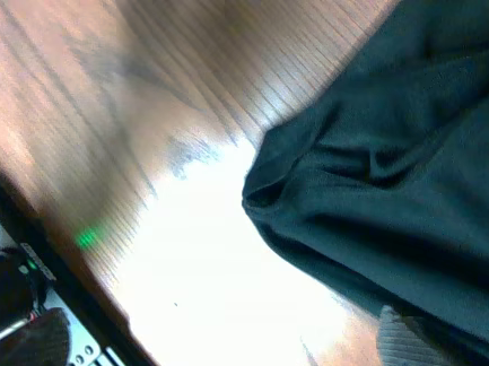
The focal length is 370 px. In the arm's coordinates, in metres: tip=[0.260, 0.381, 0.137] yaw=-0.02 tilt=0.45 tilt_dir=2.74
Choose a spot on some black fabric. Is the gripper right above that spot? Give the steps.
Black fabric: at (413, 193)
Spot straight below the gripper: (321, 202)
Offset right in the picture ≈ 0.049 m
Offset up in the picture ≈ 0.011 m
Picture right, in the arm's axes = (cos(yaw), sin(yaw)) = (cos(-0.02), sin(-0.02)) = (1.000, -0.020)
Picture up, in the arm's axes = (-sin(yaw), cos(yaw)) = (0.020, 1.000)
Move = offset right × picture right + offset up × picture up = 0.049 × (1.000, -0.020) + 0.011 × (0.020, 1.000) = (0.049, 0.010) m
Target = tip + move = (0.260, 0.381) + (0.049, 0.010) = (0.309, 0.391) m
Distance to move = √(0.049² + 0.010²) = 0.050 m
Lined up (within 0.02 m)? 0.050 ≥ 0.02, so no
